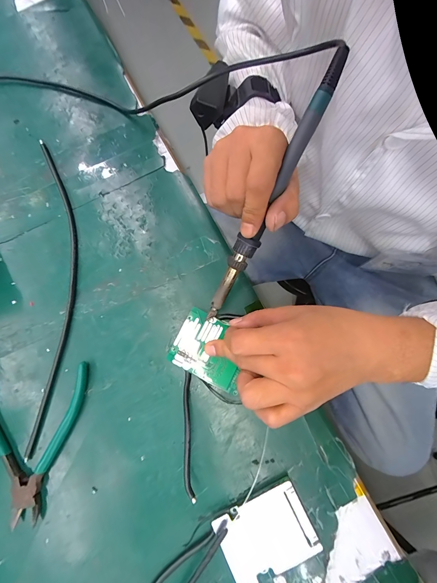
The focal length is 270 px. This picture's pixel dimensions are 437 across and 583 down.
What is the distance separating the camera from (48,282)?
0.30 m

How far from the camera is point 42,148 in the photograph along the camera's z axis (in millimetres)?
326

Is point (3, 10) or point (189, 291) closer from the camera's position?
point (189, 291)

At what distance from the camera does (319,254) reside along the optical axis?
0.46 meters

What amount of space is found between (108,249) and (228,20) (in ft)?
0.99

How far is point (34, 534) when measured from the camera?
0.26 meters

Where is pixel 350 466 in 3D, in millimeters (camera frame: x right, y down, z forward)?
(125, 165, 256)

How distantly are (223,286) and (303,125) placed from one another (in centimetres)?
14.8

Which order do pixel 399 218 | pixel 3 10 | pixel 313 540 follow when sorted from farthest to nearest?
1. pixel 3 10
2. pixel 399 218
3. pixel 313 540

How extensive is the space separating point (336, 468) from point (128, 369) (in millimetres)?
226

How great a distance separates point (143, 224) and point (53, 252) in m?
0.10

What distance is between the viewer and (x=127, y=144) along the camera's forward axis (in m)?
0.33

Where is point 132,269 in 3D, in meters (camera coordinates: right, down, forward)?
(-0.096, -0.025, 0.300)

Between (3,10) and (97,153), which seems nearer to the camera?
(97,153)

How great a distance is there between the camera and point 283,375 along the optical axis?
20.7cm

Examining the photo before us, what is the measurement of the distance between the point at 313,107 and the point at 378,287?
0.34 m

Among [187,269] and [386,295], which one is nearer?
[187,269]

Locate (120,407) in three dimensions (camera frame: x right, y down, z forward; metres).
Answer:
(-0.100, 0.118, 0.276)

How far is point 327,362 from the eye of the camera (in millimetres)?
207

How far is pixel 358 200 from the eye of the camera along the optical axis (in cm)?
29.8

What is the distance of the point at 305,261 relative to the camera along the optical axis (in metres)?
0.48

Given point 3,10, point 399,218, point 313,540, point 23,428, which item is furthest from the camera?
point 3,10

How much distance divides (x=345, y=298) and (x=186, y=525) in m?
0.39
